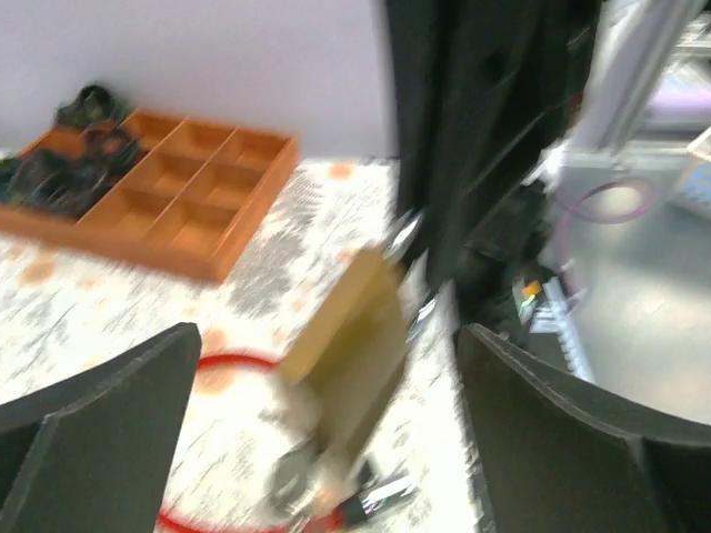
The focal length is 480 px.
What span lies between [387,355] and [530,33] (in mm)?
109

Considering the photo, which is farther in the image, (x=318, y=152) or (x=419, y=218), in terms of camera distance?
(x=318, y=152)

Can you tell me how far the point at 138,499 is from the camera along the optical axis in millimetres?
102

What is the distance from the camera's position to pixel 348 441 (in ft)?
0.473

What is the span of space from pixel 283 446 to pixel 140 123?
547 mm

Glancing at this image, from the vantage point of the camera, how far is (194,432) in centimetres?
41.4

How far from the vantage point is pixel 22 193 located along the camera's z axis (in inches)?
21.24

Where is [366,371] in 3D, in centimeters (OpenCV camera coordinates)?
(0.3, 3.1, 14.3)

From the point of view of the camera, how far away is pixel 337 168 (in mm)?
706

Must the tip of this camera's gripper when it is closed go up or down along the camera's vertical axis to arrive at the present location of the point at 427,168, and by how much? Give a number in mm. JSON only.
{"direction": "up", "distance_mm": 53}

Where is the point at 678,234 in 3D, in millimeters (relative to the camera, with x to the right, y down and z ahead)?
(414, -41, 627)

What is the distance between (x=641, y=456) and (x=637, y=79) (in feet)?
2.558

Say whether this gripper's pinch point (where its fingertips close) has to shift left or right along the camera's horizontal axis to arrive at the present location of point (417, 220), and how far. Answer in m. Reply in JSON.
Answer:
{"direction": "right", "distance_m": 0.030}

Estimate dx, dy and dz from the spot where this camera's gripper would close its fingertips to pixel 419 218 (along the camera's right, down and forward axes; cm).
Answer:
(3.0, -3.7, 1.7)

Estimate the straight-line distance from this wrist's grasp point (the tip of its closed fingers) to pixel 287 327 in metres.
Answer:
0.359

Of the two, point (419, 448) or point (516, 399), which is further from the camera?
point (419, 448)

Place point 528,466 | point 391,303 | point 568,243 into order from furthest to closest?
1. point 568,243
2. point 391,303
3. point 528,466

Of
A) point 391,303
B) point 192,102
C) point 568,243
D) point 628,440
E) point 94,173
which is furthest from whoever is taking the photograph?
point 192,102

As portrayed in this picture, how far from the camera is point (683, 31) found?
0.641 meters

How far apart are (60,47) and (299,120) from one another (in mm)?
354

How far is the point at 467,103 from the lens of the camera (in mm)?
147

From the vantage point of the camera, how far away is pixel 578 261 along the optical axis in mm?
584

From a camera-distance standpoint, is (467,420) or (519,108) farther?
(467,420)

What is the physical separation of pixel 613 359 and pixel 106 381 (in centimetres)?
50.5

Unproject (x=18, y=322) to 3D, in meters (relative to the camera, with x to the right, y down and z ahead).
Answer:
(-0.358, 0.060, 0.487)

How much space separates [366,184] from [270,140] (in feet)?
0.495

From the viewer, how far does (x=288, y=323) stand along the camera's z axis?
1.649 ft
